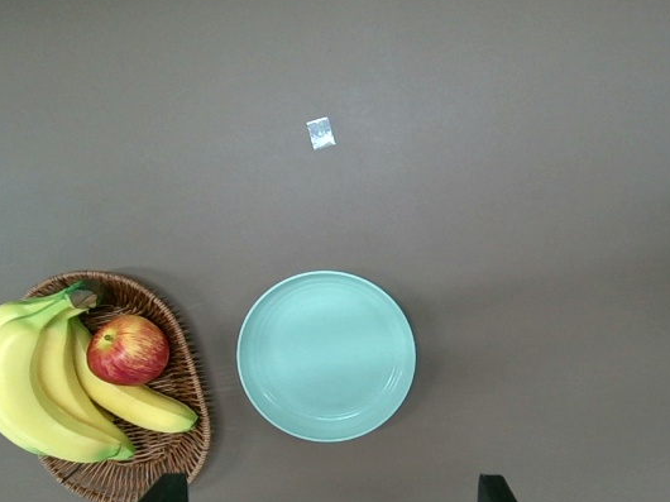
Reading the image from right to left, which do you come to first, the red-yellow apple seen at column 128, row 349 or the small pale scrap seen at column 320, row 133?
the small pale scrap
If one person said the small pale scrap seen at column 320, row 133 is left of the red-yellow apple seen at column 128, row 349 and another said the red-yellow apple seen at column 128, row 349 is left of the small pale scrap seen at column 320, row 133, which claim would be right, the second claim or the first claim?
the second claim
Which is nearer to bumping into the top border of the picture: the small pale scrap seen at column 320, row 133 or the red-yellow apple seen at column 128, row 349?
the small pale scrap
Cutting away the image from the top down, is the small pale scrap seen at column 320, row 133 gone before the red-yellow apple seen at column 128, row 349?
yes
